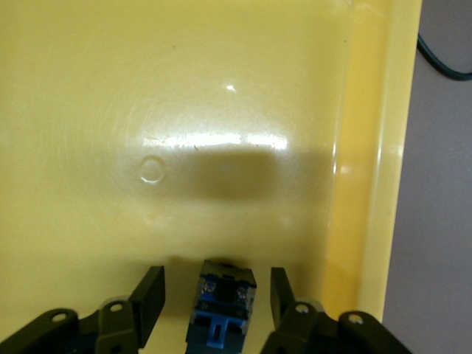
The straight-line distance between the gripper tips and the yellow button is 0.023 metres.
